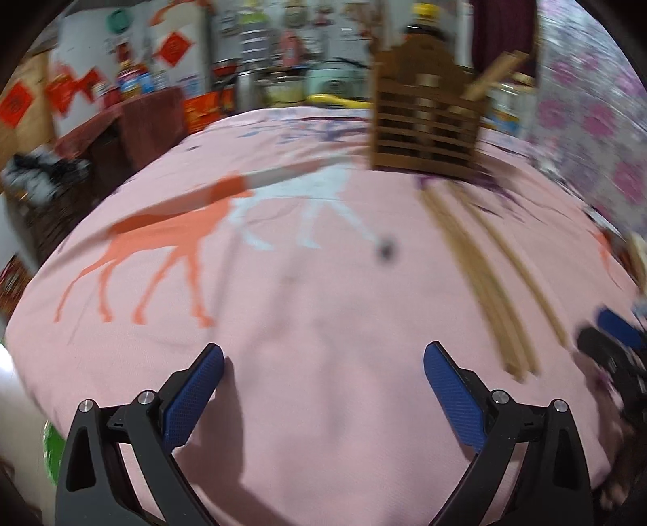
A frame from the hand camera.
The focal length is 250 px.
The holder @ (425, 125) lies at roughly 23.8 centimetres from the camera.
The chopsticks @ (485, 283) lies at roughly 15.0 centimetres from the camera.
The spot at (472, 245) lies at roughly 18.0 centimetres from the camera.
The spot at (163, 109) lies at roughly 124.5 centimetres from the camera.
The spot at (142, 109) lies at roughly 101.9 centimetres from the camera.
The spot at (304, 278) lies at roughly 15.4 centimetres from the camera.
